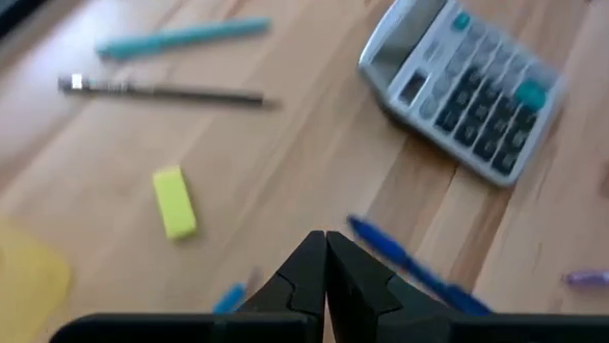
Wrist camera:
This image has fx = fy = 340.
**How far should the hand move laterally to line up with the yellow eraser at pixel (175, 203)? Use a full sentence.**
Centering the tool tip on the yellow eraser at pixel (175, 203) calls for a sideways translation of 9.7 cm to the left.

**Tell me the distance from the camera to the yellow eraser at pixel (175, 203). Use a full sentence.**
The camera sees the yellow eraser at pixel (175, 203) at a depth of 23.3 cm.

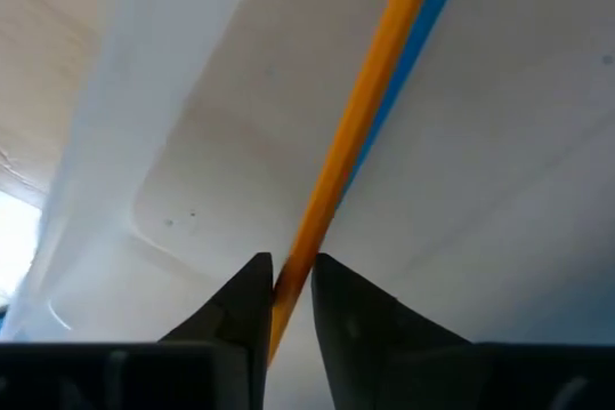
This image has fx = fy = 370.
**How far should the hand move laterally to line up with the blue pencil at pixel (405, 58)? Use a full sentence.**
Centering the tool tip on the blue pencil at pixel (405, 58) calls for a sideways translation of 3.0 cm to the right.

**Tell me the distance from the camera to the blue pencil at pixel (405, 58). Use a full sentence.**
The camera sees the blue pencil at pixel (405, 58) at a depth of 10.3 cm.

